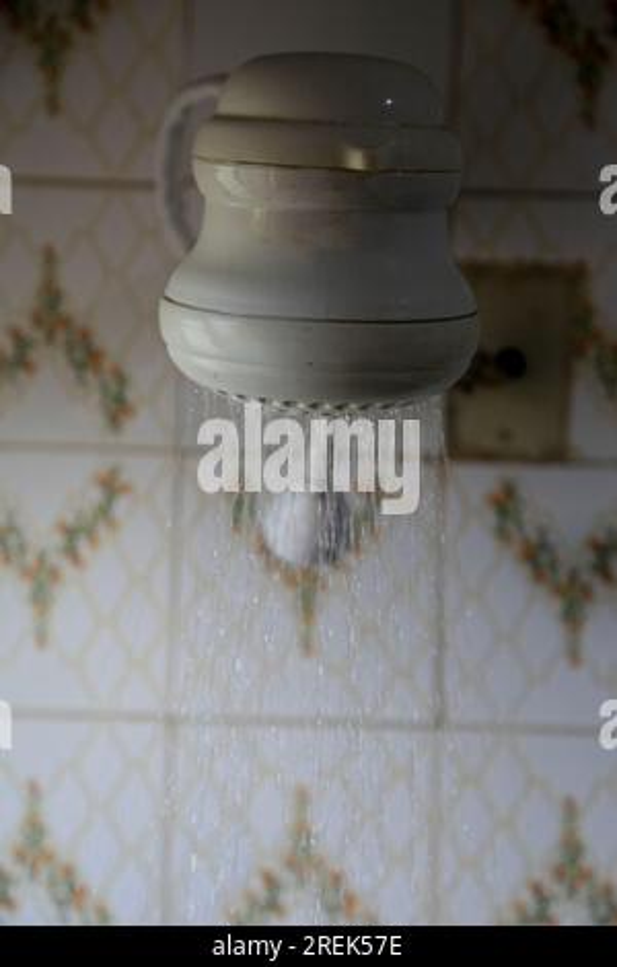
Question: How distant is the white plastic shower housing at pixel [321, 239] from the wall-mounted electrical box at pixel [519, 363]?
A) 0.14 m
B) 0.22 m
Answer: B)

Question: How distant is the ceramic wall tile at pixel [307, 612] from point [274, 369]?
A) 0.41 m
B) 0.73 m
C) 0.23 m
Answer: C)

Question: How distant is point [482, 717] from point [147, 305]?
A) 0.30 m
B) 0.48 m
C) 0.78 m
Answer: A)

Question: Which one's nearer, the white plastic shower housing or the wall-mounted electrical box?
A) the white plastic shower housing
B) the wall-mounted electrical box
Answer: A)

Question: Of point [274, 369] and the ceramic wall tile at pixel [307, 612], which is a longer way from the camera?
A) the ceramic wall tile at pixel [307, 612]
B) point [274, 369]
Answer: A)

